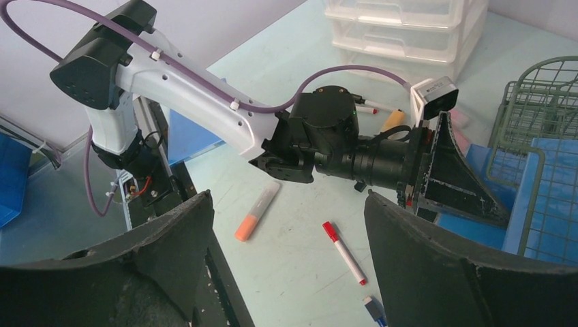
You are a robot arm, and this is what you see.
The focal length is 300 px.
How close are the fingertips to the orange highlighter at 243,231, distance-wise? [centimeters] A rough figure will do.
36 centimeters
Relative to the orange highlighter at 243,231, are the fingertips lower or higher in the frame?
higher
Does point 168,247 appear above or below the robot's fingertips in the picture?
below
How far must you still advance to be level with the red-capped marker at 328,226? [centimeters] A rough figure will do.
13 centimeters
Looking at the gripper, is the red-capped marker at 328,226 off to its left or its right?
right
